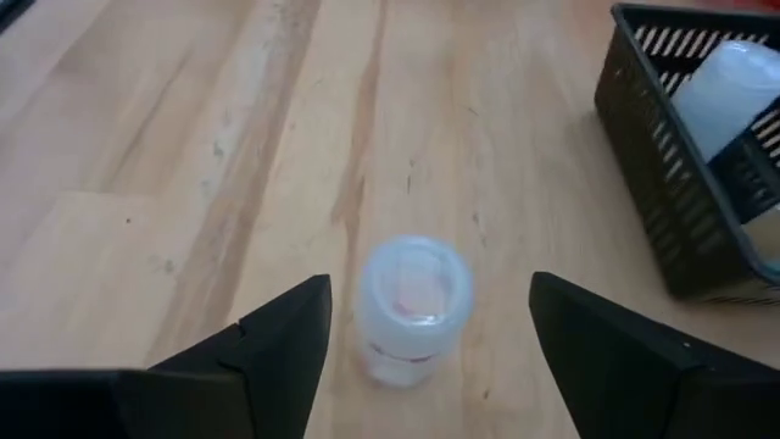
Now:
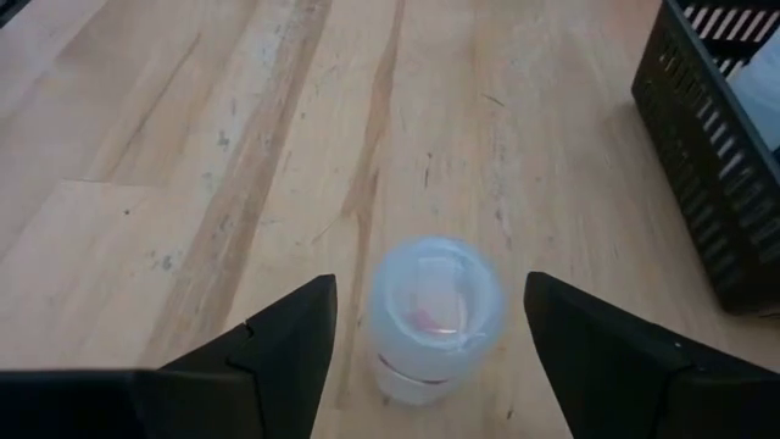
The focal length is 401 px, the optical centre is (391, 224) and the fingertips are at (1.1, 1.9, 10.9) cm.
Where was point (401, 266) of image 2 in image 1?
[387, 263]
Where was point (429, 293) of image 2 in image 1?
[412, 285]
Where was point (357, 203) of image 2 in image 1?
[345, 208]
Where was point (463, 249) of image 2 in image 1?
[442, 247]
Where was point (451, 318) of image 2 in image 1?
[431, 305]
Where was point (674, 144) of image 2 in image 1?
[631, 151]
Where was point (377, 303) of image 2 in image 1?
[366, 295]
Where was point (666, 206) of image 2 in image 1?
[624, 205]
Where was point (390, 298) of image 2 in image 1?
[381, 290]
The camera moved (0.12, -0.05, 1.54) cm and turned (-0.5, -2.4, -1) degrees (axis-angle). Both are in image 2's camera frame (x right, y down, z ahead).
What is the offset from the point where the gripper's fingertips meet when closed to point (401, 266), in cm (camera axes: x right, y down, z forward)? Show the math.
Match in image 1: (387, 263)
Lens distortion: small
Without the rotation = (387, 263) rotated by (0.5, 2.4, 1) degrees = (403, 260)
Shift in y = 260 - 266 = -6 px, too small to triangulate
Estimated depth ~ 9.5 cm
Right of the camera = (x - centre x) * depth / focal length = (401 - 391) * 9.5 / 401 = 0.2 cm
Down from the camera = (y - centre y) * depth / focal length = (266 - 224) * 9.5 / 401 = 1.0 cm
From the fingertips = (right, down, depth) - fingertips = (0.2, 1.0, 9.5) - (1.1, 1.9, 10.9) = (-0.9, -0.9, -1.4) cm
Would the fingertips close on that exact spot? maybe
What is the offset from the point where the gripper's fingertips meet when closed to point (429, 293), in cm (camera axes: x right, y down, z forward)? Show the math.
Match in image 1: (412, 285)
Lens distortion: small
Without the rotation = (412, 285) rotated by (0.5, 2.4, 1) degrees = (428, 282)
Shift in y = 282 - 293 = -11 px
Pixels from centre = 282 - 224 = 58 px
Depth = (focal length * move down - pixels from centre * move ahead) / shift = (401 * (-0.05) - 58 * 1.54) / (-11) = (-20.05 - 89.32) / (-11) = -109.37 / (-11) = 9.9 cm
Right of the camera = (x - centre x) * depth / focal length = (429 - 391) * 9.9 / 401 = 0.9 cm
Down from the camera = (y - centre y) * depth / focal length = (293 - 224) * 9.9 / 401 = 1.7 cm
From the fingertips = (right, down, depth) - fingertips = (0.9, 1.7, 9.9) - (1.1, 1.9, 10.9) = (-0.2, -0.2, -1.0) cm
Would the fingertips close on that exact spot? yes
